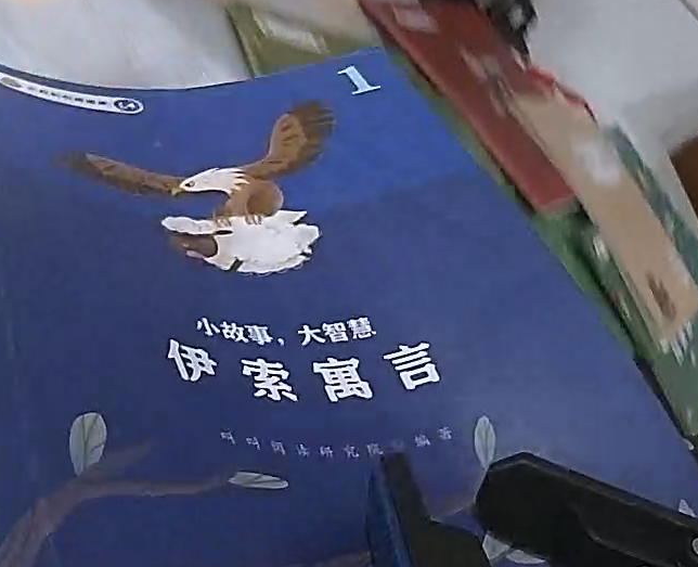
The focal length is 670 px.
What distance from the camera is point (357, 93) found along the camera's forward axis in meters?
0.248

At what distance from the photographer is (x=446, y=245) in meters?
0.198

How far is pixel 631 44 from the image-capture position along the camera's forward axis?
712 millimetres

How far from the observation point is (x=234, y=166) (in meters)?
0.205

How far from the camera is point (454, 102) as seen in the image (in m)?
0.453

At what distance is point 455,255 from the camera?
0.196 m

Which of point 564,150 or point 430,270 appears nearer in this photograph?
point 430,270

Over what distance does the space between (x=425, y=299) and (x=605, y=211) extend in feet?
1.167

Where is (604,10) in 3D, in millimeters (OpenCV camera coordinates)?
(287, -300, 656)

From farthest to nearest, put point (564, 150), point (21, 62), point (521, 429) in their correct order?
point (564, 150) → point (21, 62) → point (521, 429)

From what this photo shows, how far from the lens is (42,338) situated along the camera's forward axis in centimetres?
11.9

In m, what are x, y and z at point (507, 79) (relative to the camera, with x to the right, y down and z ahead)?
(0.136, -0.172, 0.535)

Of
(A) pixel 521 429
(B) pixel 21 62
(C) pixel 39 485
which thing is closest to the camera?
(C) pixel 39 485

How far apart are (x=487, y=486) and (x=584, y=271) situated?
33.1 centimetres

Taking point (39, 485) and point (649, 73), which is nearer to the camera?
point (39, 485)

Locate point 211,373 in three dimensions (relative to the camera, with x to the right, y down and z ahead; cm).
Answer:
(-2.9, 1.9, 13.8)

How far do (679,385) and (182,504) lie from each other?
0.438m

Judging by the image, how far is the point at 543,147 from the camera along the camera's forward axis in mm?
483

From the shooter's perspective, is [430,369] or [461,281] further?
[461,281]

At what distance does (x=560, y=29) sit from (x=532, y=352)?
0.614 meters

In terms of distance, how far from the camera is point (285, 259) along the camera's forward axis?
18.0cm

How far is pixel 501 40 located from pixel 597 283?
0.285 metres
